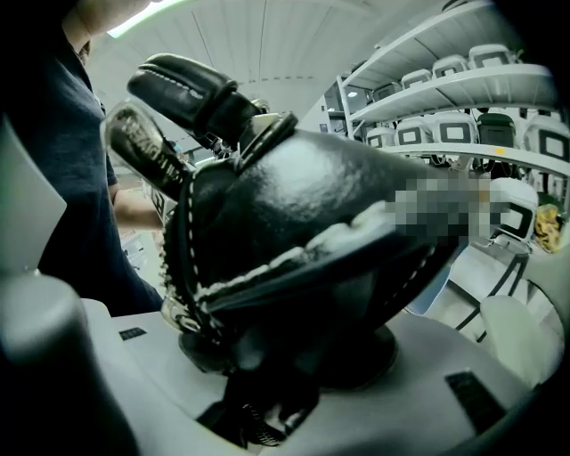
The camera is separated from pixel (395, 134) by 91.1 centimeters.
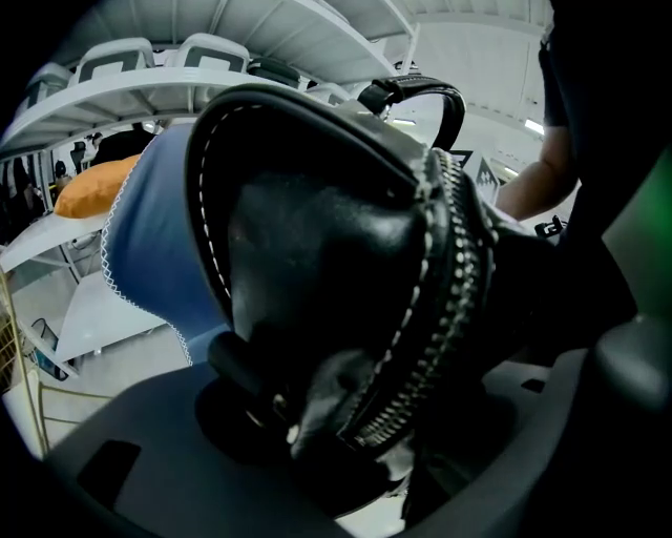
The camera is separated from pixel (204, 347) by 25.4 centimeters.
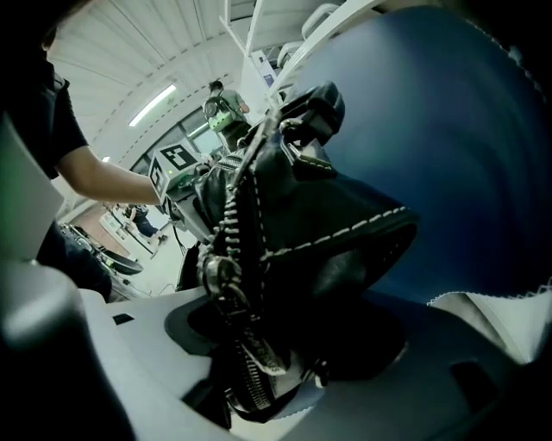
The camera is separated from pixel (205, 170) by 22.6 centimeters.
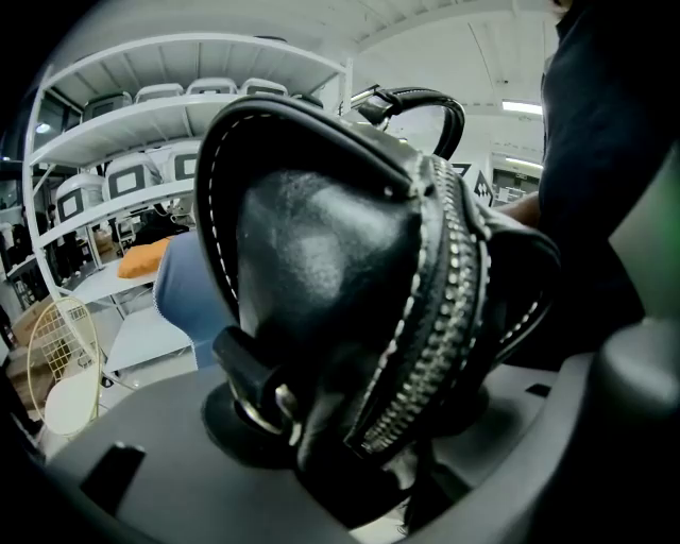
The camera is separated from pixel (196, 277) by 45.3 centimeters.
